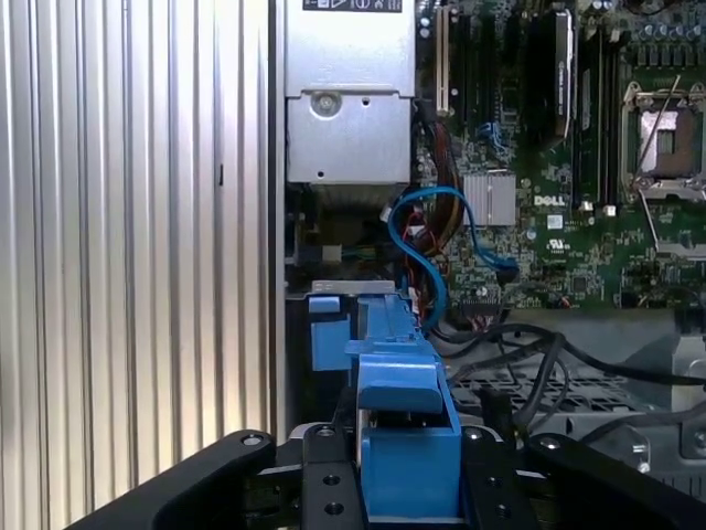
the spot at pixel (86, 340) distance to camera: 38.0 cm.
point-to-point distance the spot at pixel (86, 340)–the spot at pixel (565, 378): 41.4 cm.
the spot at pixel (164, 244) depth estimate: 38.0 cm.
the spot at pixel (475, 95) depth value: 36.2 cm.
the spot at pixel (662, 438) distance to camera: 29.7 cm.
the spot at pixel (445, 52) distance to camera: 34.8 cm.
the spot at pixel (565, 378) depth from viewpoint: 36.5 cm.
the spot at pixel (115, 457) camera range: 38.1 cm.
